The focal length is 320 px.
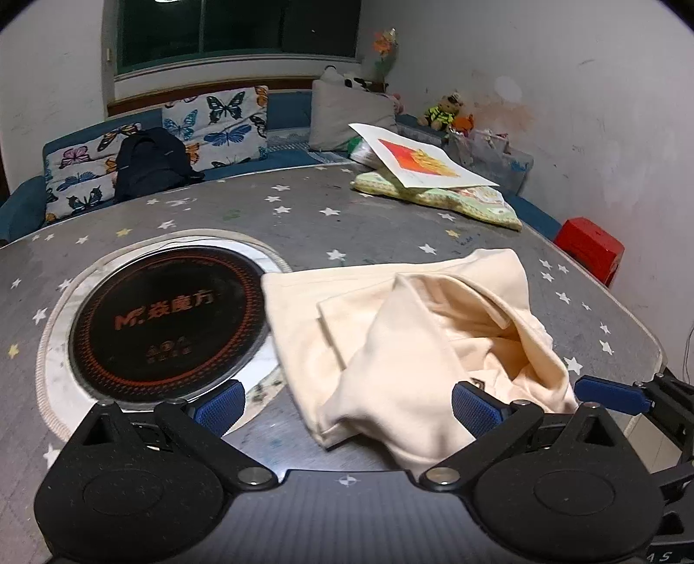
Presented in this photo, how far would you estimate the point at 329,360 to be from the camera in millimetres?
263

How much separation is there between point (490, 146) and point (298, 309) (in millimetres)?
1498

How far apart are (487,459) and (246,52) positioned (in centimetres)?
284.5

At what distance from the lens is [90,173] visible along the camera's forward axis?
45.14 inches

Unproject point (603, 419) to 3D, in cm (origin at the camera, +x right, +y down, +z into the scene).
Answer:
(7.6, 3.4, 7.0)

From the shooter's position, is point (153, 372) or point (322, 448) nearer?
point (322, 448)

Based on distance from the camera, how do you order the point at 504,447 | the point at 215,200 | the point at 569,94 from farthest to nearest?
the point at 569,94, the point at 215,200, the point at 504,447

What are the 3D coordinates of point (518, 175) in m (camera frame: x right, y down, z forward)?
(0.880, -0.677, 1.427)

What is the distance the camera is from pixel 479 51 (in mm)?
1367

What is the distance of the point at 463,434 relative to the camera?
0.565ft

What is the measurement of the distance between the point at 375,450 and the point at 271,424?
7.7cm

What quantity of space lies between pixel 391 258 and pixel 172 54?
260.9 centimetres

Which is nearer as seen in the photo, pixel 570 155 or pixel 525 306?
pixel 525 306

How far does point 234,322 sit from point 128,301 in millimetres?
138

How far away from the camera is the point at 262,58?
6.011ft

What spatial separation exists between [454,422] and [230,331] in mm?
211

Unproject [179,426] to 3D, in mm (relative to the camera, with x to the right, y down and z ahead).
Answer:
(-46, 33, 75)

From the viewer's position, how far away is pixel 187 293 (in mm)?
319

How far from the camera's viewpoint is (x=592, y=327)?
0.336 meters

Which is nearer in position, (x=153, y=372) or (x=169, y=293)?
(x=153, y=372)

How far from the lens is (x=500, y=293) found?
1.053 feet

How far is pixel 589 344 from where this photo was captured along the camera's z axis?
1.021 ft

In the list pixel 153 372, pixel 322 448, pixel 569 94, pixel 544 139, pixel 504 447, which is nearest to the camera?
pixel 504 447
